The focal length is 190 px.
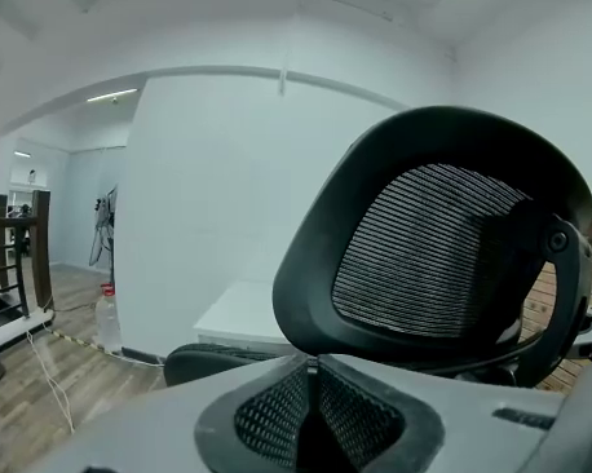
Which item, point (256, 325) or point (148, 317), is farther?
point (148, 317)

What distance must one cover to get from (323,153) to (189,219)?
943 millimetres

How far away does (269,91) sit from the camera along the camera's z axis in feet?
3.848

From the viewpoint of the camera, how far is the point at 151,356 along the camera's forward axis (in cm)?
116.9

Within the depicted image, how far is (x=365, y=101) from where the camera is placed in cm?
121.6

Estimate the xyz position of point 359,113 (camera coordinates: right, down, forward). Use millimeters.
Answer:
(424, -867, 1217)

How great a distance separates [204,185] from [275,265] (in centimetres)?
67.4

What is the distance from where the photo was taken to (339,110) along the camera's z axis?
120.7 centimetres

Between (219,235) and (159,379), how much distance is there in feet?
3.738

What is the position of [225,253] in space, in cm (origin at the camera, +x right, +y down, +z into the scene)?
(-44.3, 10.4, 119.7)

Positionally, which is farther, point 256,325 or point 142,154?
point 142,154

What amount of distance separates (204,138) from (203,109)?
0.223 metres

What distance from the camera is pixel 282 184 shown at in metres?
1.204

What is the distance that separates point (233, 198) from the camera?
3.899 ft

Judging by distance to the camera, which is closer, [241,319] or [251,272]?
[241,319]

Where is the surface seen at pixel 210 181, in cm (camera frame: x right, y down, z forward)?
(-53.5, -34.8, 117.5)

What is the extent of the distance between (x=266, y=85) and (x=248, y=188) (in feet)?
2.372

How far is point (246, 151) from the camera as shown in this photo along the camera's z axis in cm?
118.2

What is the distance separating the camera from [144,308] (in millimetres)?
1170

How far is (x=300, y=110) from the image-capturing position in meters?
1.192

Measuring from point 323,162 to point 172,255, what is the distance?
1141mm
